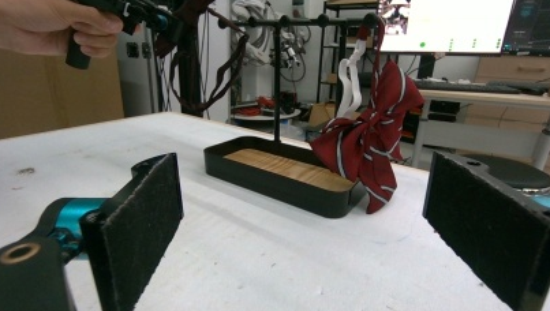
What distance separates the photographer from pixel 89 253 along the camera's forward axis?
0.060 m

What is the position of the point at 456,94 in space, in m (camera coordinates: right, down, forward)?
(0.756, -0.253, 1.238)

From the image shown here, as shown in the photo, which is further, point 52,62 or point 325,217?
point 52,62

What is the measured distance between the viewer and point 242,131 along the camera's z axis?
1.911 feet

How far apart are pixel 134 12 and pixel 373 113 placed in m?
0.262

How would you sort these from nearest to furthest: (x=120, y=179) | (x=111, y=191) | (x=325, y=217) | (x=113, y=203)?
1. (x=113, y=203)
2. (x=325, y=217)
3. (x=111, y=191)
4. (x=120, y=179)

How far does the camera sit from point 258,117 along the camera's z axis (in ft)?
9.518

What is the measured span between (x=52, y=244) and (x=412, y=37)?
1.778 m

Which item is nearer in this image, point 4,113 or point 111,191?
point 111,191

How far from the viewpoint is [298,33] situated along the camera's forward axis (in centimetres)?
314.8

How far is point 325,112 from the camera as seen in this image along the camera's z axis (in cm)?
274.2

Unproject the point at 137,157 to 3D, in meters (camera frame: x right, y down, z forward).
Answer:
(-0.202, 0.003, 0.432)

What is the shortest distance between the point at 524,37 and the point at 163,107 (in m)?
1.724

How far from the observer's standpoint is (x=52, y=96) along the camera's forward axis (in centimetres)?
162.3

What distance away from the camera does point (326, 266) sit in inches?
9.03

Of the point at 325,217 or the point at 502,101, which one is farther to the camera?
the point at 502,101

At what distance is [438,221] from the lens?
94 mm

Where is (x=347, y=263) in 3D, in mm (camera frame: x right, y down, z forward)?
(57, 85, 233)

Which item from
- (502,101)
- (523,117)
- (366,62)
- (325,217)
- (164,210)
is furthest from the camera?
(366,62)

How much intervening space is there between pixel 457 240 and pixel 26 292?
3.93 inches

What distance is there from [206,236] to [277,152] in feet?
0.646

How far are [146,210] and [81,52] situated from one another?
34.4 centimetres

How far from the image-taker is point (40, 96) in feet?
5.175
